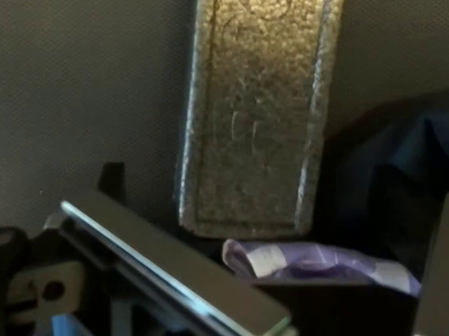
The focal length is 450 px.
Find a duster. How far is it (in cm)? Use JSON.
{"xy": [259, 75], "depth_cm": 15.4}
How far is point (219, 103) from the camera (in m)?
0.156
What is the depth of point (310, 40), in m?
0.151
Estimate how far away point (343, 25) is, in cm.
17.2
